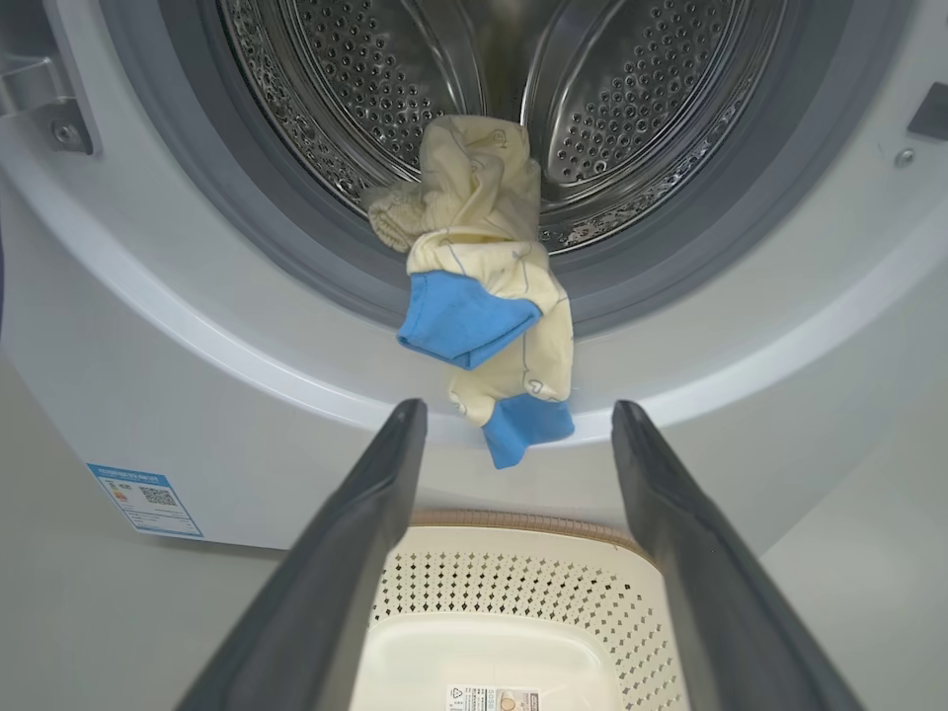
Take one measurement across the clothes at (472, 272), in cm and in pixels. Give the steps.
True size ≈ 19.7 cm
Endpoints: (435, 120), (519, 460)
Apparent size = sqrt((519 - 435)^2 + (460 - 120)^2) = 350 px
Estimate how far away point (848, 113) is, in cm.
19.4
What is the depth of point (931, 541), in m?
0.581
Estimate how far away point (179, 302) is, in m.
0.262
